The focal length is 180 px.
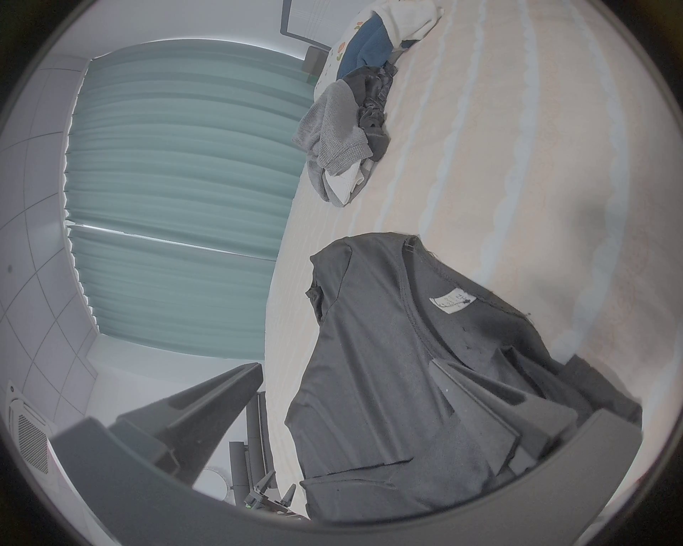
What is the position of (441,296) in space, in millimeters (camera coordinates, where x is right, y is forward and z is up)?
(85, 142, -20)

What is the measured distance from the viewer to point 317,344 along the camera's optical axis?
366mm

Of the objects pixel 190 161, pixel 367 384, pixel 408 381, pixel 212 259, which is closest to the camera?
pixel 408 381

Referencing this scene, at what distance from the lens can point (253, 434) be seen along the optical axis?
150.5 centimetres

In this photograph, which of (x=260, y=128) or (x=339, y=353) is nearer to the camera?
(x=339, y=353)

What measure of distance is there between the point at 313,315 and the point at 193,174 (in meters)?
1.546

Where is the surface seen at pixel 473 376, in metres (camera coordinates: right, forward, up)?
(0.059, 0.064, -0.046)

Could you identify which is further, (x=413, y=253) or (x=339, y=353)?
(x=339, y=353)

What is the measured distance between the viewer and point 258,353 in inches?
92.94

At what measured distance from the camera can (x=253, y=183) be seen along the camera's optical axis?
1313mm

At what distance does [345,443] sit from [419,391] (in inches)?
7.04

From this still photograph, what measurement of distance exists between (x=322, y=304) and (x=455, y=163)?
316 millimetres

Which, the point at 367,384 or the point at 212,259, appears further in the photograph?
the point at 212,259

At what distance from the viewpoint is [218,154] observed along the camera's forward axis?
1.095 meters

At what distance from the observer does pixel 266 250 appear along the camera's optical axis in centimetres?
165.4

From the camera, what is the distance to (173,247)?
51.23 inches

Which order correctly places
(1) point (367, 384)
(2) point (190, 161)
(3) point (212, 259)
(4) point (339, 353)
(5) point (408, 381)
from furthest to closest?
(3) point (212, 259) → (2) point (190, 161) → (4) point (339, 353) → (1) point (367, 384) → (5) point (408, 381)

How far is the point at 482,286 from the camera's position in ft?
0.382

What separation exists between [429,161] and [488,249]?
4.88 inches

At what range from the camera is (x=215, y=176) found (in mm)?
1171

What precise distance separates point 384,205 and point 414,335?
0.571 ft

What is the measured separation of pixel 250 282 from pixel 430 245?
1.909 metres

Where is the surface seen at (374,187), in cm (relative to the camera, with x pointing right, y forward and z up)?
(5.4, 27.3, 13.5)
